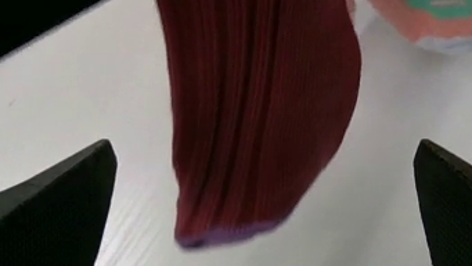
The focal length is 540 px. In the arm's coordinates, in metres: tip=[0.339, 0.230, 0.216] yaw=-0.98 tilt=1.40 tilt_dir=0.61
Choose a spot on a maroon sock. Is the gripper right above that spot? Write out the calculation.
Maroon sock: pixel (263, 61)
Where the gripper would land: (263, 152)
Error right in the image: about 0.005 m
Error up in the image: about 0.010 m
Image right, in the arm's axes = (cos(yaw), sin(yaw)) = (cos(-0.98), sin(-0.98)) = (0.557, -0.830)
Image up, in the arm's axes = (-sin(yaw), cos(yaw)) = (0.830, 0.557)
Move = error right * image right + error up * image up = 0.005 * (0.557, -0.830) + 0.010 * (0.830, 0.557) = (0.011, 0.001) m
Goal = tip + move = (0.339, 0.230) + (0.011, 0.001) = (0.350, 0.231) m
Distance to move = sqrt(0.011^2 + 0.001^2) = 0.011 m
Lined up (within 0.02 m)? 0.011 < 0.02, so yes
